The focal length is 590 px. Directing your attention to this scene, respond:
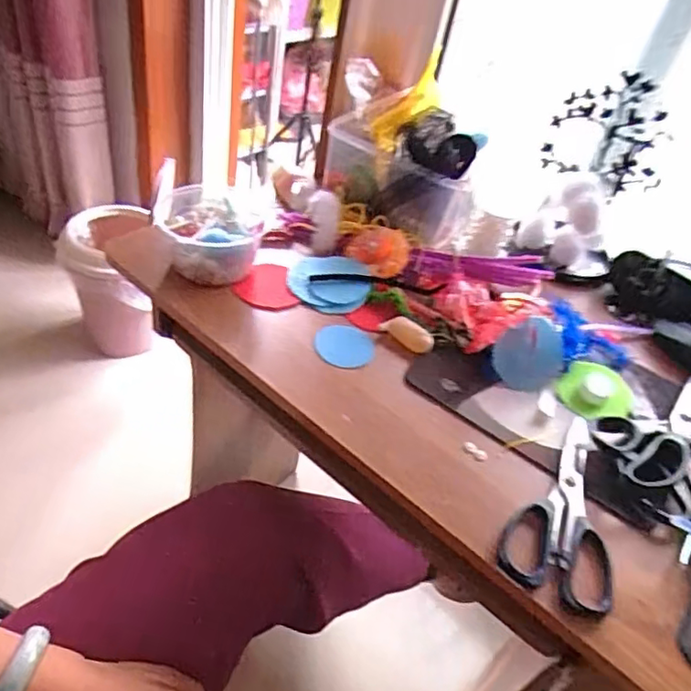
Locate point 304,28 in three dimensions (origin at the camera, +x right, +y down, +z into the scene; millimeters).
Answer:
(-132, -1029, 1918)

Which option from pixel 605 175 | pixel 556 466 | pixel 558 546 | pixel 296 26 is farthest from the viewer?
pixel 296 26

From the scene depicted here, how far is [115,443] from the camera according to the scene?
131.0cm

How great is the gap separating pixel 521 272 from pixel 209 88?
1.188 metres

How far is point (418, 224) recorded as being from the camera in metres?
0.729

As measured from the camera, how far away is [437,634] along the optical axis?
4.522 feet

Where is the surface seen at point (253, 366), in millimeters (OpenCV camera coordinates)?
(-83, 19, 535)

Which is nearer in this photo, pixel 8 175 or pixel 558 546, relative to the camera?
pixel 558 546

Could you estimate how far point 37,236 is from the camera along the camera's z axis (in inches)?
67.23

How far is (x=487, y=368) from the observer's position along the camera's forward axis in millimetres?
569

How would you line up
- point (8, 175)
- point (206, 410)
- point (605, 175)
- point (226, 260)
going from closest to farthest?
point (226, 260), point (605, 175), point (206, 410), point (8, 175)

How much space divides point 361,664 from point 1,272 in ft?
4.377

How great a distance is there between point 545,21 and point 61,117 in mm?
1125

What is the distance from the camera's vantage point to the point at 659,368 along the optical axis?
2.112 ft

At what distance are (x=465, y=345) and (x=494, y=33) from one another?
575mm

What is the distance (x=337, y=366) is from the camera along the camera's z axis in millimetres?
562

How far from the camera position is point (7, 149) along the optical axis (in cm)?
157.4

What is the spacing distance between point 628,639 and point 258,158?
176.5 centimetres

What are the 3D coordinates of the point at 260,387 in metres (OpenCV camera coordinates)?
(-0.076, 0.037, 0.529)

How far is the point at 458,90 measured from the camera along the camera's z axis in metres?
1.084

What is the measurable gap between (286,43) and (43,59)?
922 mm

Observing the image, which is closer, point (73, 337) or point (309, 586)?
point (309, 586)

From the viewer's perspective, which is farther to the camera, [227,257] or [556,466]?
[227,257]
